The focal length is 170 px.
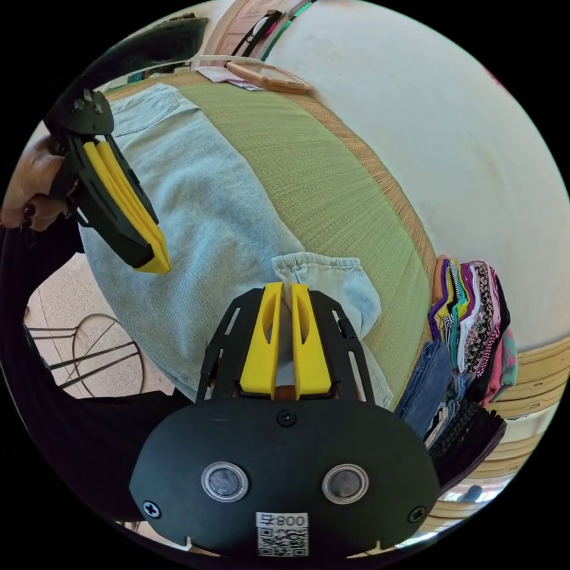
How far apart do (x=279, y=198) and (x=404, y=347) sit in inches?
20.79

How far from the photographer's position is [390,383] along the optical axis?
1.189 ft

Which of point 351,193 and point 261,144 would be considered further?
point 351,193

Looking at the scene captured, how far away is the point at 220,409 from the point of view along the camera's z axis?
4.5cm

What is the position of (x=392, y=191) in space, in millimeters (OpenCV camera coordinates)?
(474, -432, 567)

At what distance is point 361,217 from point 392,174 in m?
0.567

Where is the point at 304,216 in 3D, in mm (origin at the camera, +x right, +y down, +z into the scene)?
(40, -150, 321)

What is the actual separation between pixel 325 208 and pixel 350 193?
0.143 meters

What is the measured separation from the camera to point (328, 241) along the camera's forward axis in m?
0.336

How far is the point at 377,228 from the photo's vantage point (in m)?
0.436

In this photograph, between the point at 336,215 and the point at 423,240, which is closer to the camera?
the point at 336,215

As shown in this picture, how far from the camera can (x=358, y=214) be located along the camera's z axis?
0.406m

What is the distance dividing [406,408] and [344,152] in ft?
2.837

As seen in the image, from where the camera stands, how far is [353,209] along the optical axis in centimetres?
40.0

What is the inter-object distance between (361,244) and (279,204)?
0.230 metres

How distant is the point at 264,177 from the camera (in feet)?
0.970

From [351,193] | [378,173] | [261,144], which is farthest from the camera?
[378,173]

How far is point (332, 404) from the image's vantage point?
1.89 inches

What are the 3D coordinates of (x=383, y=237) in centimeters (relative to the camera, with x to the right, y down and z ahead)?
(29.9, -16.0, 44.2)

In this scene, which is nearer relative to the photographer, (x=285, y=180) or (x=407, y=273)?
(x=285, y=180)

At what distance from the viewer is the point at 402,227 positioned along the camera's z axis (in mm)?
530

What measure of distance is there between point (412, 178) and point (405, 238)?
1.287 ft

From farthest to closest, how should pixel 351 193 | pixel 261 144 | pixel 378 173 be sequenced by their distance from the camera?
pixel 378 173, pixel 351 193, pixel 261 144
